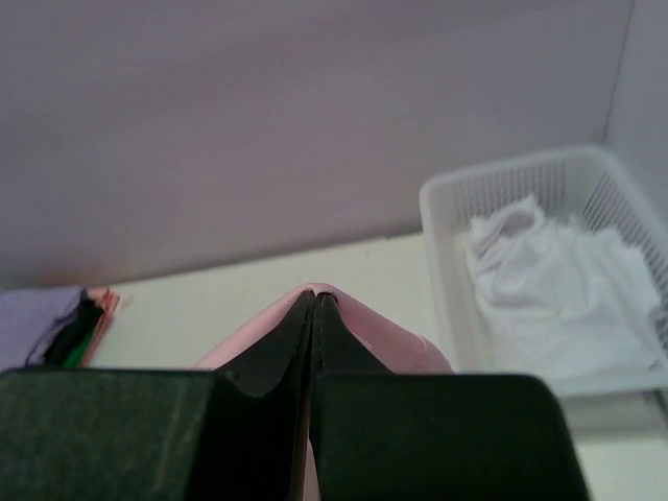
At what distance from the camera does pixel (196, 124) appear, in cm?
57.7 centimeters
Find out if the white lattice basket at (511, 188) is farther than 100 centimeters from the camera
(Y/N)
N
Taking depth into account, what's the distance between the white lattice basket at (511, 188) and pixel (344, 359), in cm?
60.8 centimeters
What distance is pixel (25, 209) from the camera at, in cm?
71.6 centimeters
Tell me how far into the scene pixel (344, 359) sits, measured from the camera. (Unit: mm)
85 millimeters
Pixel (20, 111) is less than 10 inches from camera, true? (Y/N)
N
